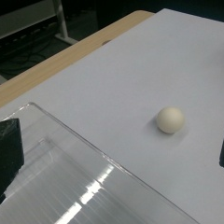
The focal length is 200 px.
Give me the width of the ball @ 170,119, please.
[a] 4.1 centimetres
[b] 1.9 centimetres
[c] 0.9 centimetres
[a]
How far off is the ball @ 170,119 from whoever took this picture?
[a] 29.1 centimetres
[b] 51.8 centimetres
[a]
